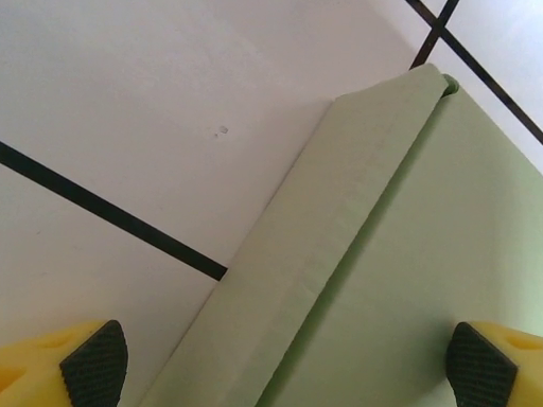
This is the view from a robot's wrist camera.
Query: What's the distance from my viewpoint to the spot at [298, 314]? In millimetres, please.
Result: approx. 78 mm
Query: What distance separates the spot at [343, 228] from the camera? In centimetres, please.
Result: approx. 8.1 cm
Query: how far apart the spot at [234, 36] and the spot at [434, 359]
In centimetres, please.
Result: approx. 9.0 cm
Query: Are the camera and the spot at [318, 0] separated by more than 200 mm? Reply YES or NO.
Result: NO
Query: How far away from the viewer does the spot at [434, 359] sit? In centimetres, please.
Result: approx. 9.2 cm
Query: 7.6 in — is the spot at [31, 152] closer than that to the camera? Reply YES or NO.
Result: YES
